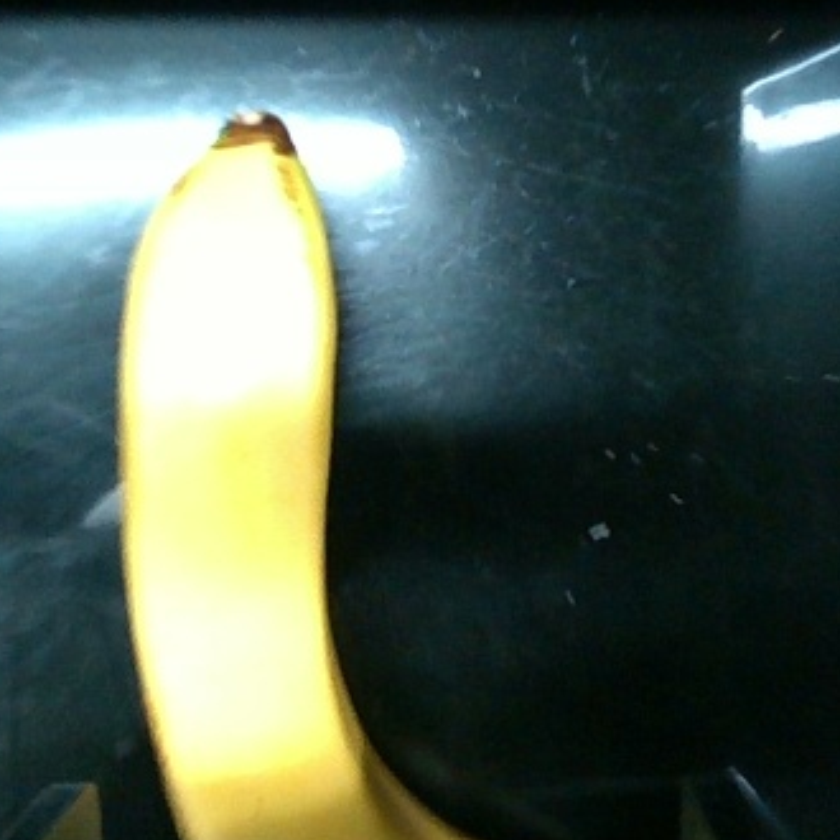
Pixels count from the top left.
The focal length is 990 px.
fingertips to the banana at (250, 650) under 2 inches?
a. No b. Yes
b.

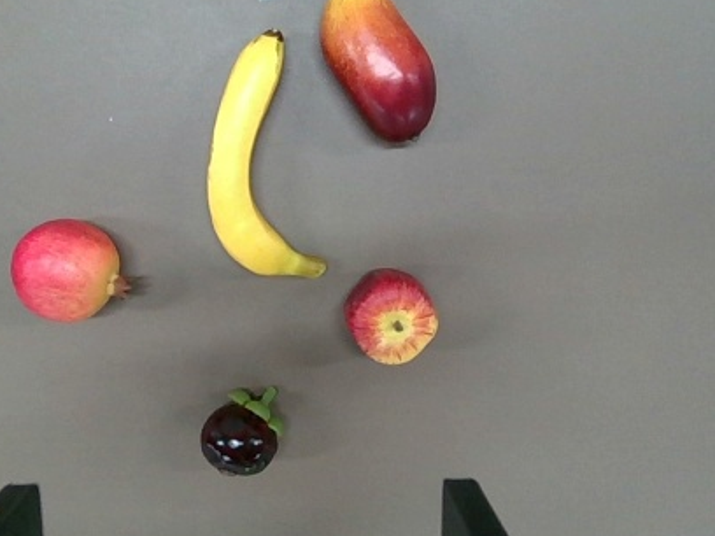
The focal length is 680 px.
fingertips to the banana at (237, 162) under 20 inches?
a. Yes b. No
a.

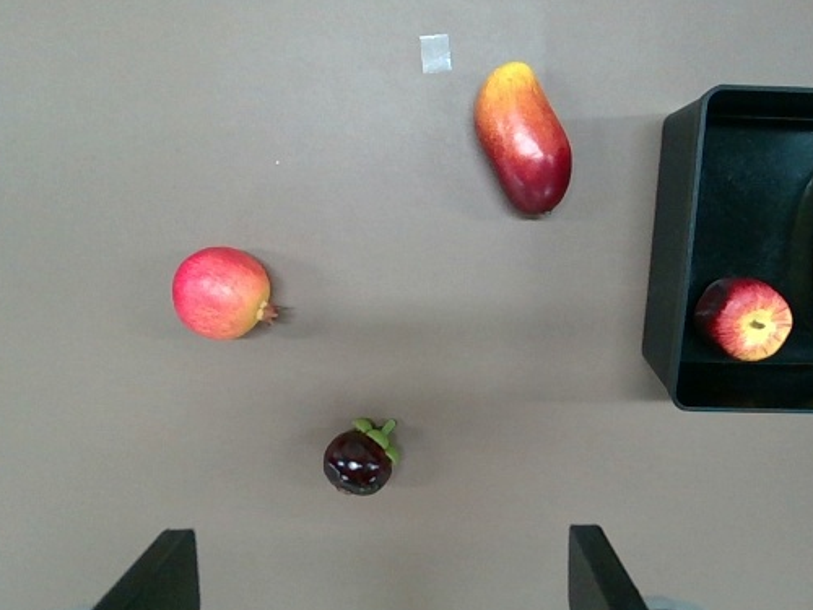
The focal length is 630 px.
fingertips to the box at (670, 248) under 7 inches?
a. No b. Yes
a.

